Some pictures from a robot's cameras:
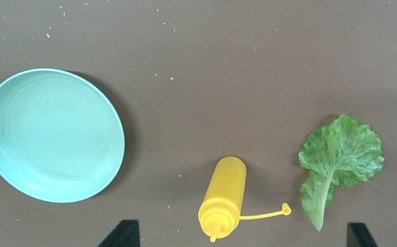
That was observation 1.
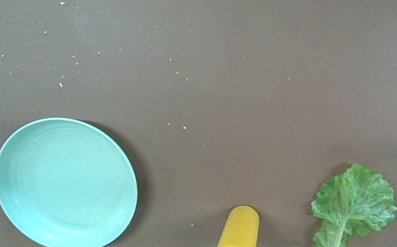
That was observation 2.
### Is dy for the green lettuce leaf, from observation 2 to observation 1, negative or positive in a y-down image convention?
Negative

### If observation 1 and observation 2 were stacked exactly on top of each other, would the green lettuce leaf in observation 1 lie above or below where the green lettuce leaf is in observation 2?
Above

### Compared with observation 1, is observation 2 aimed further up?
Yes

